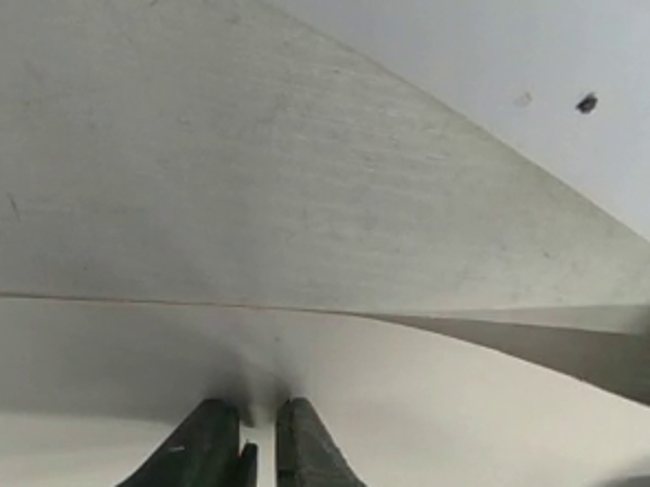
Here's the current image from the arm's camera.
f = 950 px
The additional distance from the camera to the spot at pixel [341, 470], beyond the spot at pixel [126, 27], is 1.0 in.
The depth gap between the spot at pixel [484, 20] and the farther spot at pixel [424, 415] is 2.5 in.
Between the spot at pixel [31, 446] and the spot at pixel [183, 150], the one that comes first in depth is the spot at pixel [183, 150].
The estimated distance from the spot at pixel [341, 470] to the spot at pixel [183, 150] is 1.6 in.
